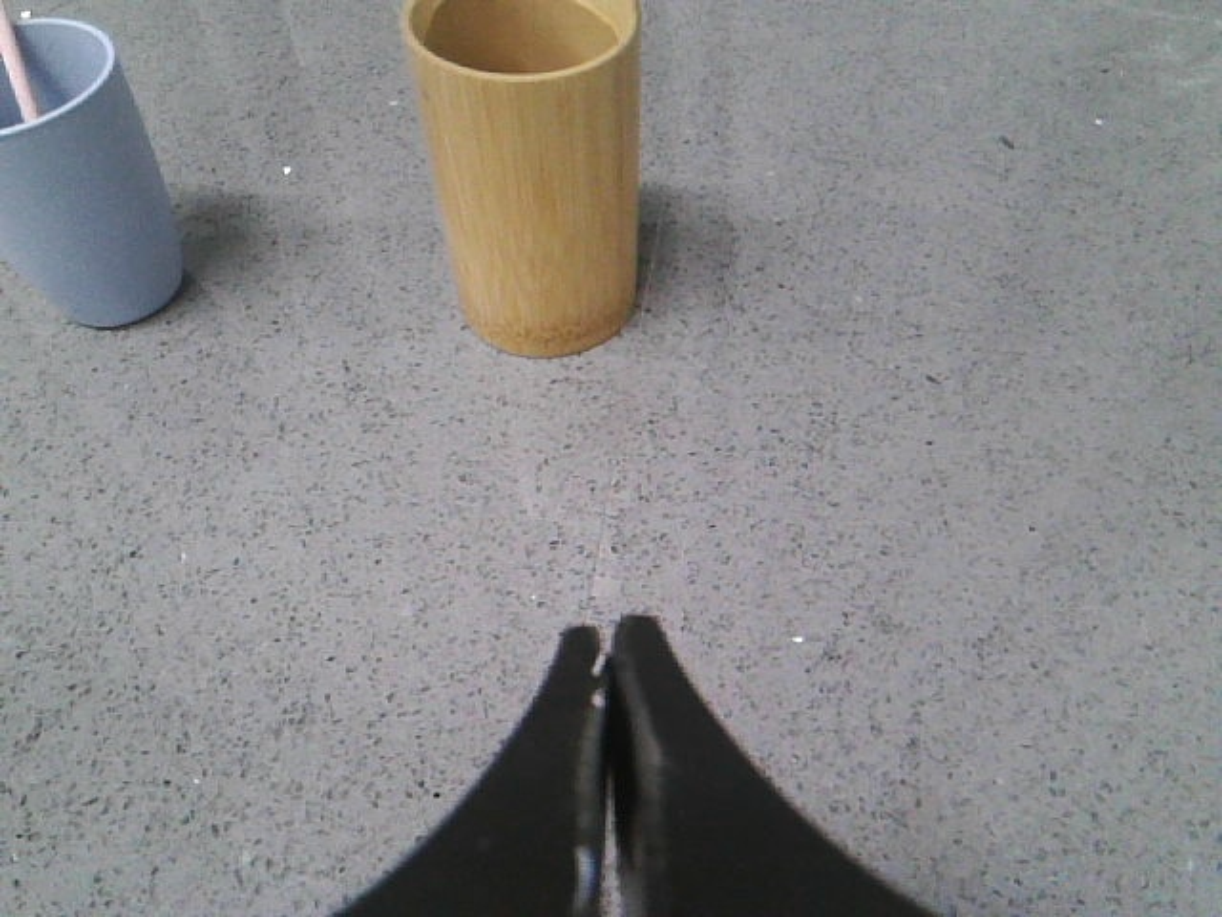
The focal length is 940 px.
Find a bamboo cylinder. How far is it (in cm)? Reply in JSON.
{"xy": [527, 85], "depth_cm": 29.7}
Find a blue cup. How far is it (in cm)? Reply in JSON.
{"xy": [86, 218], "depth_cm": 35.7}
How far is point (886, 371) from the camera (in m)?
0.389
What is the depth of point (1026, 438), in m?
0.367
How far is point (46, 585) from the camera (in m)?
0.331
